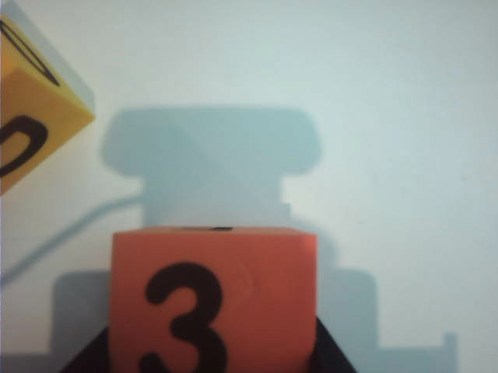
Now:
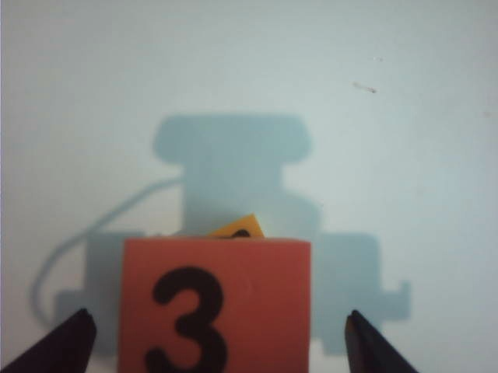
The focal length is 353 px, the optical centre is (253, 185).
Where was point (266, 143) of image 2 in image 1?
out of view
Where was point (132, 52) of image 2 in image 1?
out of view
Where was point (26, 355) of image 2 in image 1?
on the gripper
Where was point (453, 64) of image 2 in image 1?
out of view
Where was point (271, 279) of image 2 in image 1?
moved
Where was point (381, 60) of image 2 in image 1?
out of view
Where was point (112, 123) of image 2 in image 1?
out of view
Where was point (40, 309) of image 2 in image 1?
out of view
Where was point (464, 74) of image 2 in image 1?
out of view
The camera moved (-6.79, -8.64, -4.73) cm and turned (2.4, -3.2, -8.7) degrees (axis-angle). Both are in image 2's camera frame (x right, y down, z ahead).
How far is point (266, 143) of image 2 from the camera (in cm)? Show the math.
In image 1: out of view, so can't triangulate
Depth by eye ≈ 19.9 cm
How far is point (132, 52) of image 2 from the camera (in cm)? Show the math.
In image 1: out of view, so can't triangulate
Depth by eye ≈ 20.6 cm
